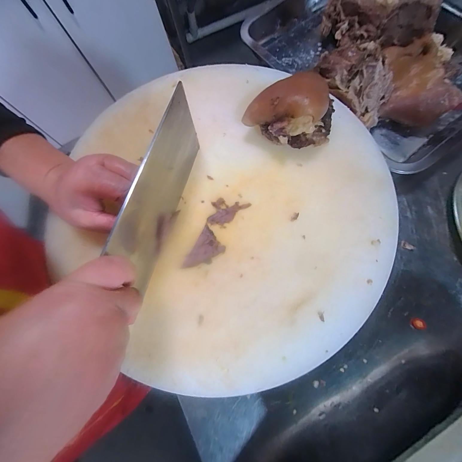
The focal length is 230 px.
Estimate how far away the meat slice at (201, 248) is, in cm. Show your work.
Edges: (208, 225), (182, 268)
Physical size ≈ 5.1 cm
Size in pixels = sqrt((208 - 182)^2 + (268 - 225)^2) = 50 px
Distance = focal length * physical size / size in pixels = 230 * 5.1 / 50 = 23.5 cm
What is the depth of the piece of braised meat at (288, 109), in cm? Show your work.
Edges: (245, 111), (334, 110)
Physical size ≈ 9.3 cm
Size in pixels = sqrt((334 - 245)^2 + (111 - 110)^2) = 89 px
Distance = focal length * physical size / size in pixels = 230 * 9.3 / 89 = 24.0 cm
